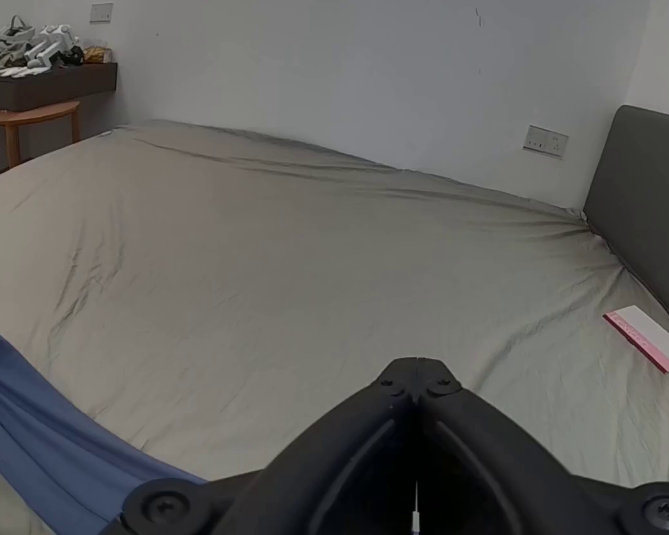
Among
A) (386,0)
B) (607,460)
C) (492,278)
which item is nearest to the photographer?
(607,460)

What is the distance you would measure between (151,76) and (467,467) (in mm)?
1879

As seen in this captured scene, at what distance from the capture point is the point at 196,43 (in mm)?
1314

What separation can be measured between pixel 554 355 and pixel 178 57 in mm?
1744

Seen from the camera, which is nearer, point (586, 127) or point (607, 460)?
point (607, 460)

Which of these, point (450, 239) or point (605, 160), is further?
point (605, 160)

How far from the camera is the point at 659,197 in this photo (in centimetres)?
74.2

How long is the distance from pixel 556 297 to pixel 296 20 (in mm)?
1314

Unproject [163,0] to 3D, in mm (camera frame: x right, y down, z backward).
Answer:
(-858, -1123, -1239)

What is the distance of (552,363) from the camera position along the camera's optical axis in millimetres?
552

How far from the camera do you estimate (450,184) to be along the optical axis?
51.28 inches

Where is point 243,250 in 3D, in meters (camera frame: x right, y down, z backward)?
(-0.192, -0.031, -0.751)

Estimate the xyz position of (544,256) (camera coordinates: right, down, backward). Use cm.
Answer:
(58.1, -1.8, -89.7)

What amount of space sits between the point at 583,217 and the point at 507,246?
0.62 metres

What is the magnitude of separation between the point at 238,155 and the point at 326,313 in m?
0.82

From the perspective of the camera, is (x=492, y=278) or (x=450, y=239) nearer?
(x=492, y=278)

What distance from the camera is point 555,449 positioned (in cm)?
40.7

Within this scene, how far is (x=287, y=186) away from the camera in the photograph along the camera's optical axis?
106.6cm

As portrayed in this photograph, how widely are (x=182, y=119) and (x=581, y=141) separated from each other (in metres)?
1.75

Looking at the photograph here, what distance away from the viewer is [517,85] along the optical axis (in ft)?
3.63

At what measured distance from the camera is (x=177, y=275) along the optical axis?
653mm

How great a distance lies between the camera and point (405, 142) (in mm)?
1333

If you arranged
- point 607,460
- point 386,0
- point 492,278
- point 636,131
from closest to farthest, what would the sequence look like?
point 607,460 < point 492,278 < point 636,131 < point 386,0
